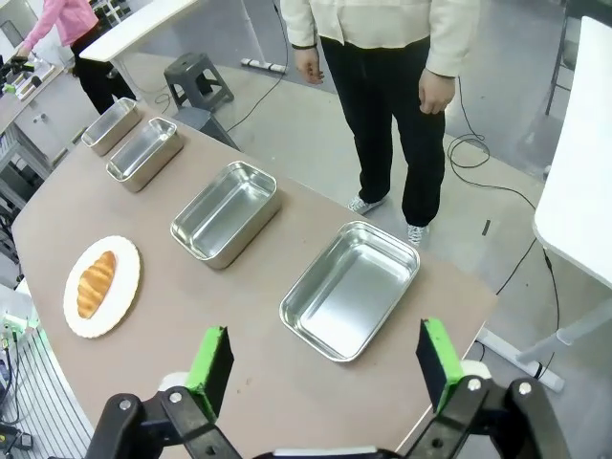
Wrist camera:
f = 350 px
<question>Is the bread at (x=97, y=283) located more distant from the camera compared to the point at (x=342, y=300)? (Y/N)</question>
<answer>Y</answer>
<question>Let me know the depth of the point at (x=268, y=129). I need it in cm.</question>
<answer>213.8 centimetres</answer>
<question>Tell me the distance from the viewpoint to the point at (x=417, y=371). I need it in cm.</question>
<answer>42.4 centimetres</answer>
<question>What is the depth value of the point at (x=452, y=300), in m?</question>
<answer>0.461 metres</answer>
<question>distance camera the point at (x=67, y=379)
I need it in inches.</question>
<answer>20.7 inches</answer>
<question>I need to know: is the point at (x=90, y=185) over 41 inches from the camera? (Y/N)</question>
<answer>N</answer>
